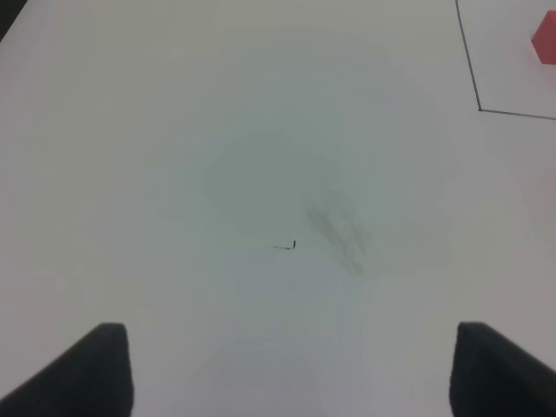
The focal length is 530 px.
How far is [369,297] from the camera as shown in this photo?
393mm

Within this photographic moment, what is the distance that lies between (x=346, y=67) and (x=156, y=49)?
203 mm

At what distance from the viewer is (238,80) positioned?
1.777 feet

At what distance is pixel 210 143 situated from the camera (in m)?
0.48

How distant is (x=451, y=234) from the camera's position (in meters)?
0.44

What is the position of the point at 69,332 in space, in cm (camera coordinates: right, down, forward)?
(-13.9, 8.5, 35.7)

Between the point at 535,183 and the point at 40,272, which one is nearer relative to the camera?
the point at 40,272

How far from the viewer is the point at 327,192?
0.46 meters

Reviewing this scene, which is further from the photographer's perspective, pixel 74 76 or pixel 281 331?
pixel 74 76

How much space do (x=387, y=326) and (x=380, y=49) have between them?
343 mm

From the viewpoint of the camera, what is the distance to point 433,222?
44.3 cm

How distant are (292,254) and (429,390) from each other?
0.445ft

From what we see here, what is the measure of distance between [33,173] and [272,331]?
240mm

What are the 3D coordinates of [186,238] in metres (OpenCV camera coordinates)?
(-0.071, 0.026, 0.413)

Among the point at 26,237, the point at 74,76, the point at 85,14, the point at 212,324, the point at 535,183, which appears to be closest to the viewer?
the point at 212,324

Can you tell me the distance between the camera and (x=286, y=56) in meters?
0.57

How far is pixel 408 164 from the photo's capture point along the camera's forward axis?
0.48 metres

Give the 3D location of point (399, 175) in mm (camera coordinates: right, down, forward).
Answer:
(110, -27, 475)

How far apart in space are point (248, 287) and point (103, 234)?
0.12 meters

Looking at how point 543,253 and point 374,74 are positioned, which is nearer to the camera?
point 543,253

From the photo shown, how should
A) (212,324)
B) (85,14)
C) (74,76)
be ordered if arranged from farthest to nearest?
(85,14) > (74,76) > (212,324)

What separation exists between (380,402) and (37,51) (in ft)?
1.53

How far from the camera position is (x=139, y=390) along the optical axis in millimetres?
335
